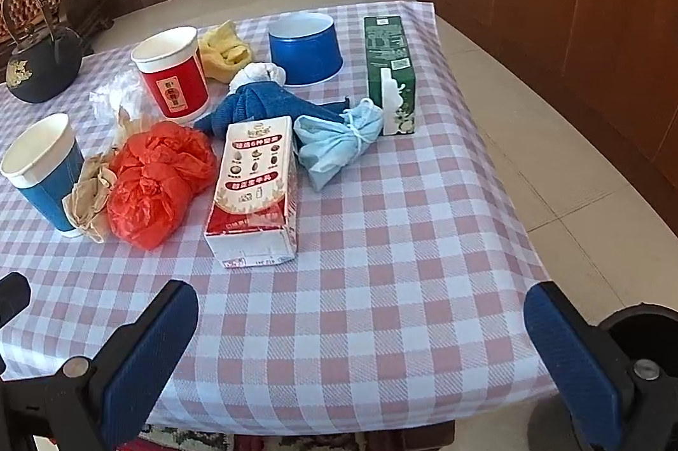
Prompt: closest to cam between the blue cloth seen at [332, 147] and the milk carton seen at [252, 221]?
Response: The milk carton

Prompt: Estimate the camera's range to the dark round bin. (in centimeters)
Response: Approximately 38.3 cm

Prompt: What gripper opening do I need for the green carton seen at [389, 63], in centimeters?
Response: Approximately 3.6 cm

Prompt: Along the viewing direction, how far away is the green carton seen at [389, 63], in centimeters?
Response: Approximately 30.8 cm

